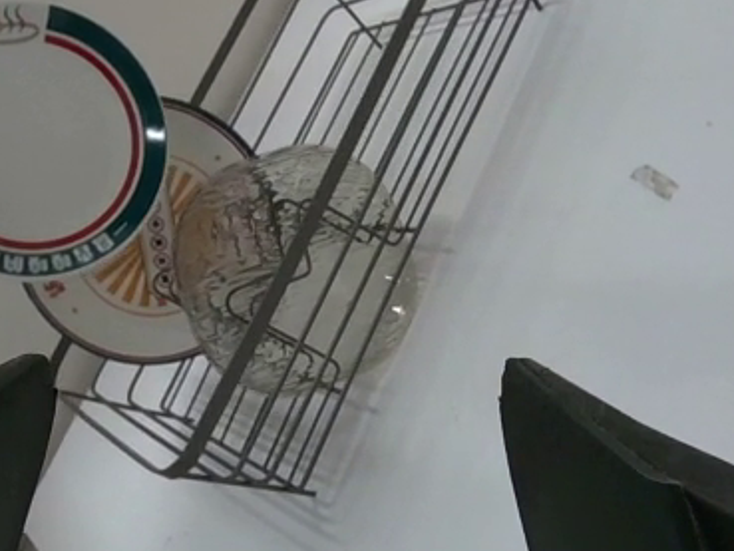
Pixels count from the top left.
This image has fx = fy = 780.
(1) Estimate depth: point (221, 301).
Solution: about 457mm
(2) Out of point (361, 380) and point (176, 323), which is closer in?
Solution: point (361, 380)
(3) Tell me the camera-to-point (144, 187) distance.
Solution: about 522mm
